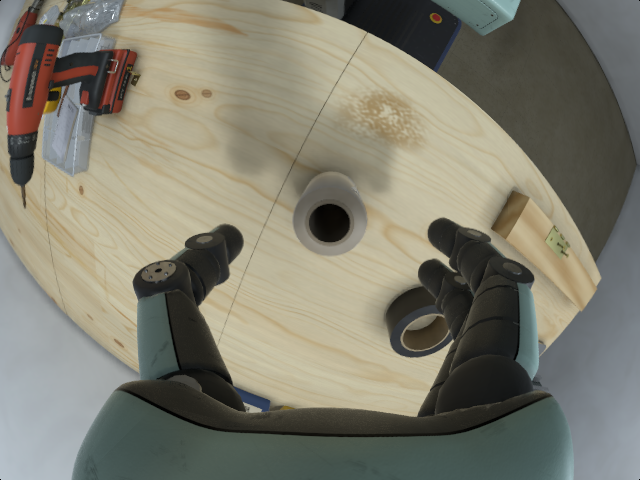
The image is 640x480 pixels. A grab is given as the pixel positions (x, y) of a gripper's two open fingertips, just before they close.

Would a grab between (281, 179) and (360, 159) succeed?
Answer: No

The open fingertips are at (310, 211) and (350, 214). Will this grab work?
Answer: No

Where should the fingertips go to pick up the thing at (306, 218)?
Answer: [[287, 209], [374, 215]]

